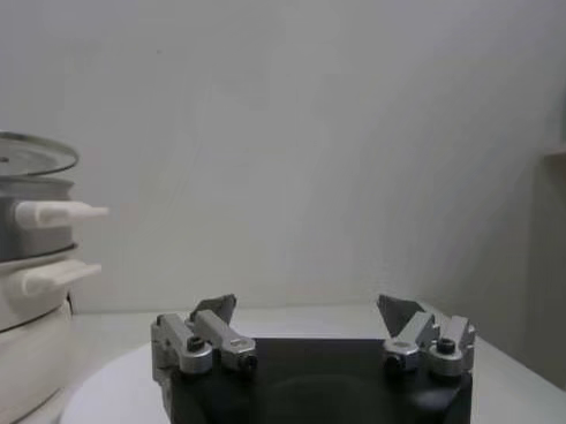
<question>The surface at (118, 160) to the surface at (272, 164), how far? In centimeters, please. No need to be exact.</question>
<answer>Estimated: 27 centimeters.</answer>
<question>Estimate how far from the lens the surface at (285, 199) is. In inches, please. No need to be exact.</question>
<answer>Somewhere near 27 inches.</answer>
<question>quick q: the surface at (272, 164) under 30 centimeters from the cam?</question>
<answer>No.</answer>
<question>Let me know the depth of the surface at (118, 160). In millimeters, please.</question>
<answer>About 675 millimeters from the camera.</answer>
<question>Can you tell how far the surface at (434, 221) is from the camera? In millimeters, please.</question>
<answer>704 millimeters or so.</answer>
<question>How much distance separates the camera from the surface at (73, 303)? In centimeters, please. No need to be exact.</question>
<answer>67 centimeters or so.</answer>
